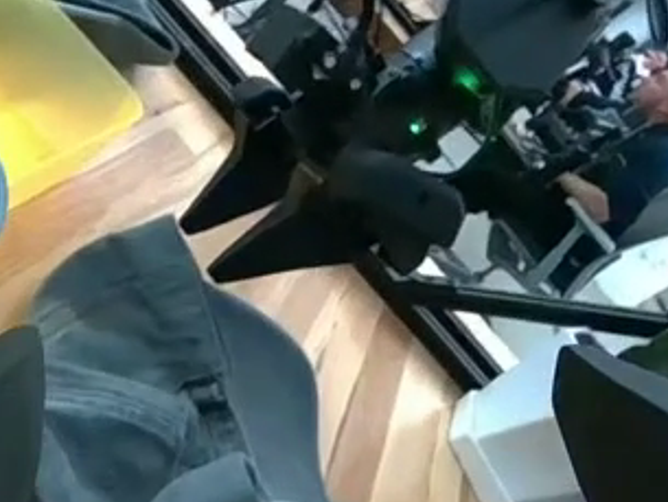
Taking pixel (104, 316) as the reference, pixel (555, 213) is farther away by 2.28 m.
The Euclidean distance from pixel (535, 437) to pixel (577, 270) measures 2.26 m.
The distance from pixel (568, 261) to pixel (104, 316) is 2.56 m.
In the depth comparison of pixel (577, 270) and pixel (187, 172), the closer one is pixel (187, 172).
